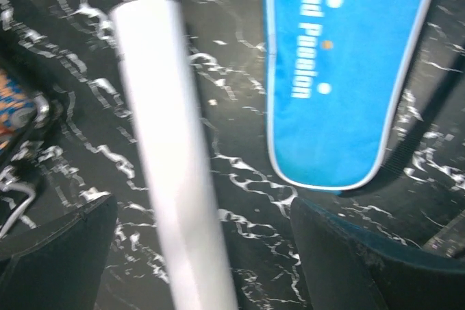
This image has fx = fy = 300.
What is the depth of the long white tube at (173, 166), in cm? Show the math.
Real span ≈ 6.1 cm
Opposite edges: (143, 172), (207, 160)
Span in pixels = √((207 - 143)² + (172 - 160)²) = 65 px
Distance from the camera = focal length × real span / span in pixels = 300 × 6.1 / 65 = 28.2 cm
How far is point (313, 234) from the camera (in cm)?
12.0
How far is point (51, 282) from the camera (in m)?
0.089
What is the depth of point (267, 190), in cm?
31.3
